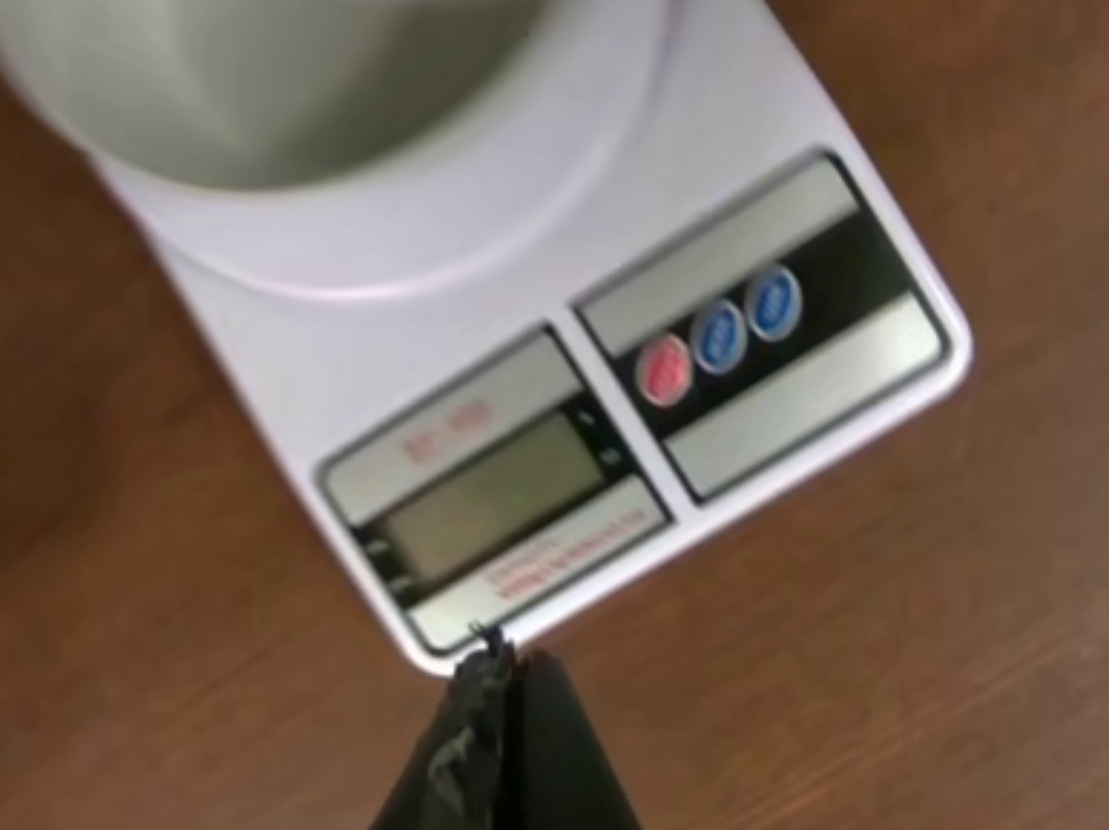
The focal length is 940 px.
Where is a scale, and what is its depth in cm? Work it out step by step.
Position in the image: (550, 374)
Edges: (264, 435), (825, 98)
Apparent size = √((825 − 264)² + (435 − 98)²) = 654 px
True size ≈ 15.2 cm
Depth = focal length × true size ÷ apparent size = 940 × 15.2 ÷ 654 = 21.8 cm
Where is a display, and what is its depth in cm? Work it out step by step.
Position in the image: (538, 472)
Edges: (404, 554), (586, 443)
Apparent size = √((586 − 404)² + (554 − 443)²) = 213 px
True size ≈ 5.1 cm
Depth = focal length × true size ÷ apparent size = 940 × 5.1 ÷ 213 = 22.5 cm
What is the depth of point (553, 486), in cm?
21.9
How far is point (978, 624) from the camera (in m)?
0.22
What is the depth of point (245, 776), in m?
0.25
